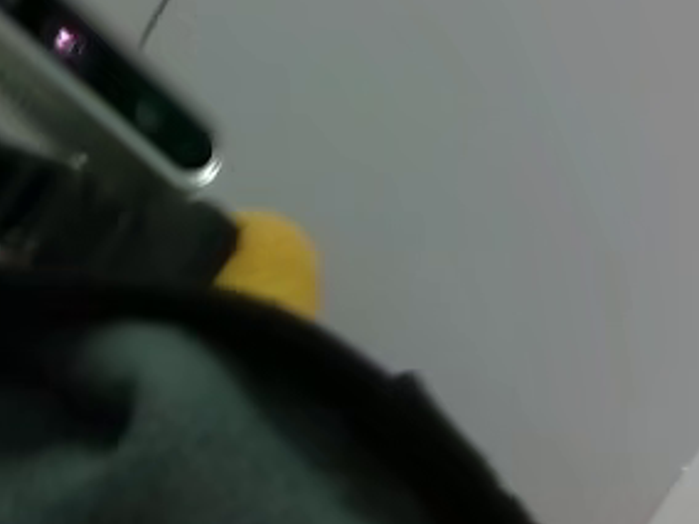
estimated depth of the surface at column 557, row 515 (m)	0.842
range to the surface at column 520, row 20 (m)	0.805
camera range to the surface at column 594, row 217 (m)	0.830
